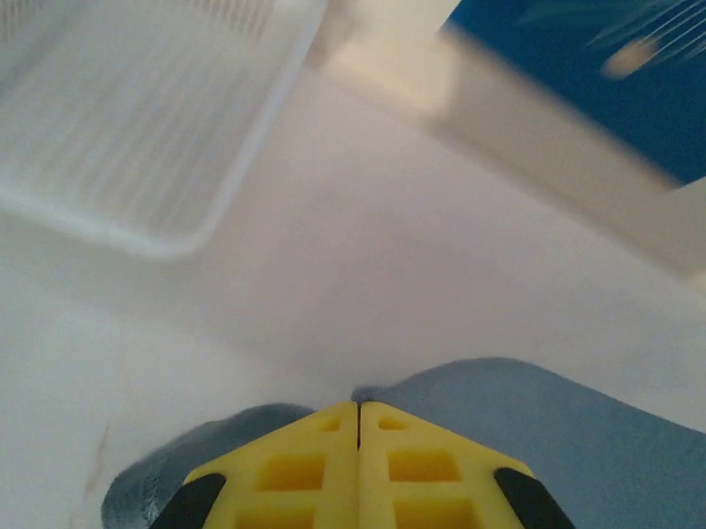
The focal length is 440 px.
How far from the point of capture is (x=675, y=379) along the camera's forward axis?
2.161 feet

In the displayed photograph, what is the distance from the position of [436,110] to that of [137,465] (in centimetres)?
52.2

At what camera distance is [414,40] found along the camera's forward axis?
0.506 metres

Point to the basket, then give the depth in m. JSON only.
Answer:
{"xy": [145, 122], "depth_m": 0.421}

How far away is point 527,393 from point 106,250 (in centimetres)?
47.1

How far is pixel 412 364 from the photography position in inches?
18.18

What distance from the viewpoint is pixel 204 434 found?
1.151ft

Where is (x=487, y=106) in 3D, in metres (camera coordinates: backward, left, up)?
(-0.561, -0.173, 0.205)

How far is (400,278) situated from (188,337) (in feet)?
0.775

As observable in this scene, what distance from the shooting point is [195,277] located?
1.291 ft

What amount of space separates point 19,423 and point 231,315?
0.552 ft

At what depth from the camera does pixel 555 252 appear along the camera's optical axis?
635 mm

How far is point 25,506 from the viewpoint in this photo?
29.0 centimetres

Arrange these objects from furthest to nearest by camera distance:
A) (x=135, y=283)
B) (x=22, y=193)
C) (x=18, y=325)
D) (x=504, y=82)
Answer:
(x=504, y=82) > (x=135, y=283) > (x=18, y=325) > (x=22, y=193)

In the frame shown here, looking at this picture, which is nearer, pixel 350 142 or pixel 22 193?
pixel 22 193

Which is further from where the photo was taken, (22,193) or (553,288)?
(553,288)

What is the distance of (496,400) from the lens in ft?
1.600

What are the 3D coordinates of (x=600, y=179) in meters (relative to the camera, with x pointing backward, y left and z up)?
(-0.623, -0.358, 0.123)
